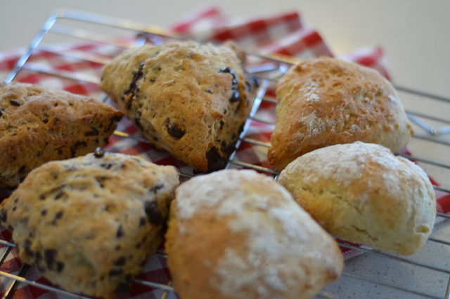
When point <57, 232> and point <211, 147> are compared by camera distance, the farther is point <211, 147>.
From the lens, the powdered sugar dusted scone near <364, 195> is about 9.8 inches away.
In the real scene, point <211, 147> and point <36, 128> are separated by 3.4 inches, point to point.
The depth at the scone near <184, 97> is 11.2 inches.
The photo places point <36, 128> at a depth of 10.8 inches.
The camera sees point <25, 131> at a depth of 10.7 inches.
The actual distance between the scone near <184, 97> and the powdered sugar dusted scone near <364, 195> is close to 4.0 inches.
